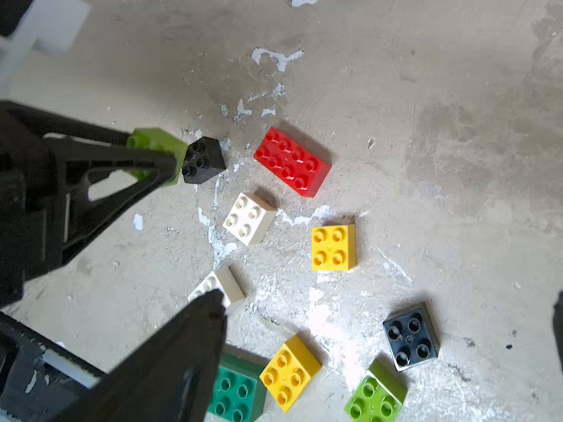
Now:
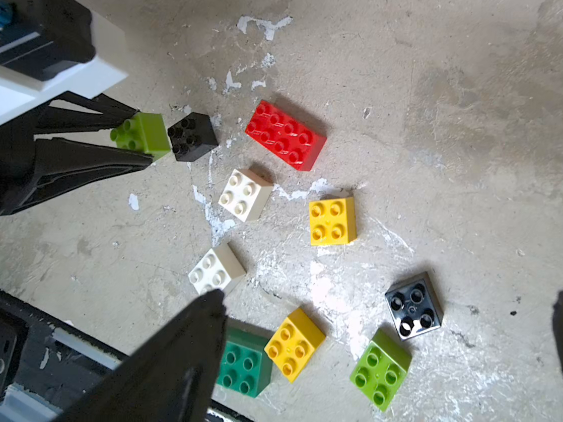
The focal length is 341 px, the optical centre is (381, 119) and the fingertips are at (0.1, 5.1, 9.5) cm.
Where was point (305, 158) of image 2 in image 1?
[310, 185]
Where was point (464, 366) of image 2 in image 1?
[459, 401]
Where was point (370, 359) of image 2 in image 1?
[366, 389]
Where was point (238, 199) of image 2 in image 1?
[243, 222]
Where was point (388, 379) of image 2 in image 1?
[384, 411]
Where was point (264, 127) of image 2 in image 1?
[272, 153]
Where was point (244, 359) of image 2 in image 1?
[239, 386]
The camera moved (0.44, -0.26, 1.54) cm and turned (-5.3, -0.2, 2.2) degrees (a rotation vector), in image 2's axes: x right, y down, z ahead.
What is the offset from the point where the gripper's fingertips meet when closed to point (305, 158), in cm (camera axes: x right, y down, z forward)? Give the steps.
In image 1: (310, 185)
Lens distortion: small
Corrected for the turn = (310, 185) rotated by (5.3, 0.2, -2.2) degrees = (314, 155)
Shift in x = 314 - 305 = 9 px, too small to triangulate
Estimated depth ≈ 28.0 cm
Right of the camera ≈ -6.2 cm
Down from the camera ≈ 3.0 cm
From the fingertips = (right, down, depth) - fingertips = (-6.2, 3.0, 28.0) - (0.1, 5.1, 9.5) = (-6.3, -2.1, 18.5) cm
Between the fingers? no
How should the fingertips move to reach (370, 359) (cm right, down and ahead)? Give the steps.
In image 1: (366, 389)
Lens distortion: small
Corrected for the turn = (366, 389) rotated by (5.3, 0.2, -2.2) degrees = (377, 341)
Shift in y = 341 - 359 = -18 px
Pixels from centre = 341 - 119 = 222 px
Depth = (focal length × move down - pixels from centre × move ahead) / shift = (341 × (-0.26) - 222 × 1.54) / (-18) = (-88.66 - 341.88) / (-18) = -430.54 / (-18) = 23.9 cm
Right of the camera ≈ -0.8 cm
Down from the camera ≈ 15.7 cm
From the fingertips = (right, down, depth) - fingertips = (-0.8, 15.7, 23.9) - (0.1, 5.1, 9.5) = (-0.9, 10.6, 14.4) cm
Between the fingers? no
